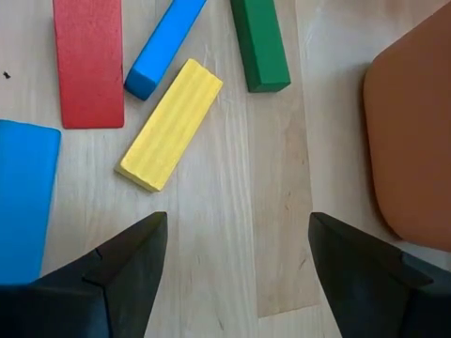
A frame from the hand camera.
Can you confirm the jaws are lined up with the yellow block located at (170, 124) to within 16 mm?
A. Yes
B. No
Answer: B.
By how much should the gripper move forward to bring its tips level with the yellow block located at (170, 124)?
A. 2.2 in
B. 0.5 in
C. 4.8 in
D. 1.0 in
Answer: A.
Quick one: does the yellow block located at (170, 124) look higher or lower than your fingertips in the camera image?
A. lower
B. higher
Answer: B.
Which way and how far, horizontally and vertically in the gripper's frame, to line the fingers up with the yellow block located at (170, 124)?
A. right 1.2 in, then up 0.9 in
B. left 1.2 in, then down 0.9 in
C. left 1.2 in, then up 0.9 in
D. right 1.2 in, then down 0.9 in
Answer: C.
